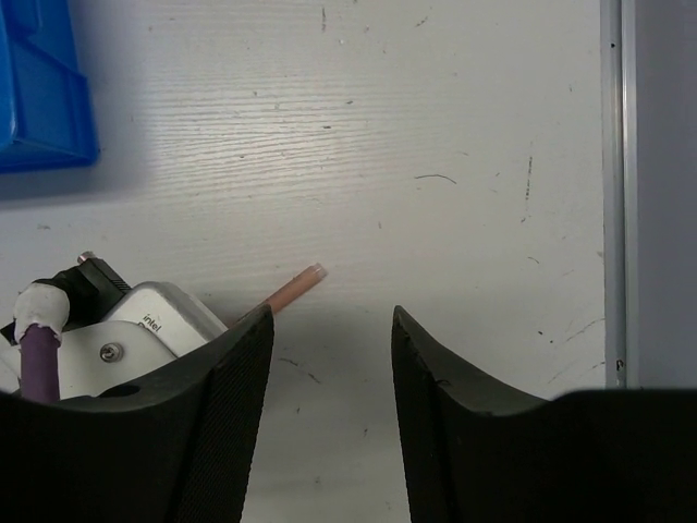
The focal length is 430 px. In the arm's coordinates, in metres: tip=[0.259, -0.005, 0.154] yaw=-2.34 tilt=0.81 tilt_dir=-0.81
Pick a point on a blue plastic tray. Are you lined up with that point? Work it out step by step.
Blue plastic tray: at (47, 122)
Going straight down, the gripper lands at: (331, 276)
Error right in the image ≈ -0.151 m
Error up in the image ≈ 0.087 m
Image right, in the arm's axes = (cos(yaw), sin(yaw)) = (cos(-2.34), sin(-2.34)) = (-0.696, -0.718)
Image up, in the arm's axes = (-sin(yaw), cos(yaw)) = (0.718, -0.696)
Move = error right × image right + error up × image up = -0.151 × (-0.696, -0.718) + 0.087 × (0.718, -0.696) = (0.168, 0.048) m
Goal = tip + move = (0.259, -0.005) + (0.168, 0.048) = (0.427, 0.043) m
Length of the move = √(0.168² + 0.048²) = 0.175 m
Lined up (within 0.02 m)? 0.175 ≥ 0.02, so no
